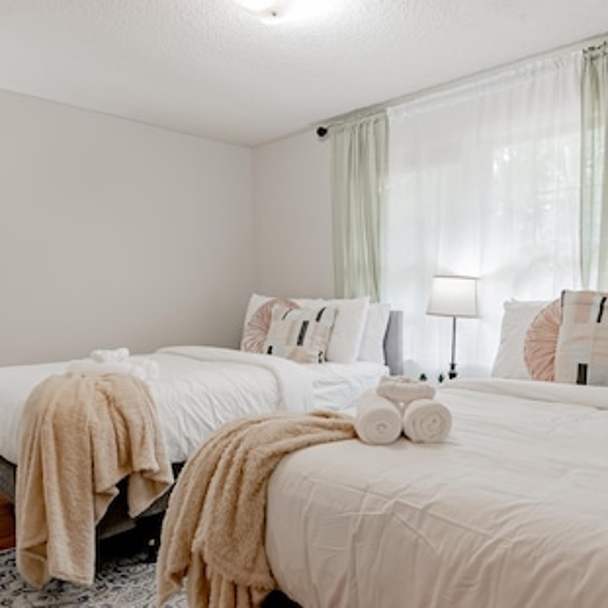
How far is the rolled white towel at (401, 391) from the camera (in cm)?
160.8
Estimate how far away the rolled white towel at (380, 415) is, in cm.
147.8
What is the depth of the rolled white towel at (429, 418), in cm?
149.8
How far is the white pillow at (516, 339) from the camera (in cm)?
275.8
